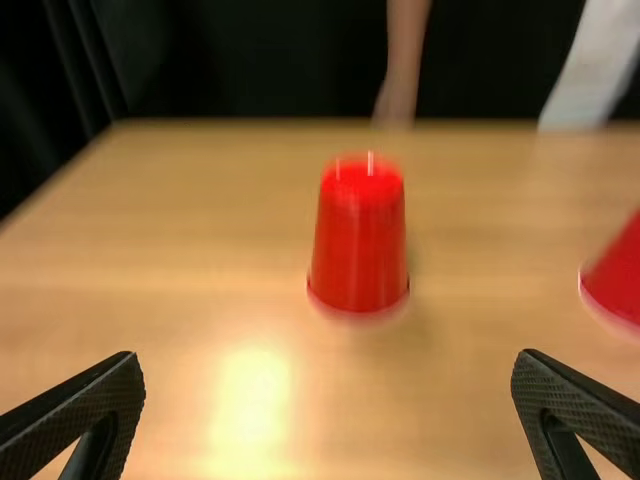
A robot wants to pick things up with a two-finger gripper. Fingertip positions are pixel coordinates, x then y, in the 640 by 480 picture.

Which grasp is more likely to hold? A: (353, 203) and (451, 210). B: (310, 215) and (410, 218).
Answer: B

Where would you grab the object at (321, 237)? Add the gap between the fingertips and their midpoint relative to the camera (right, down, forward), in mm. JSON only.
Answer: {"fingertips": [[303, 217], [417, 222]], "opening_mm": 87, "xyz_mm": [28, -14, 302]}

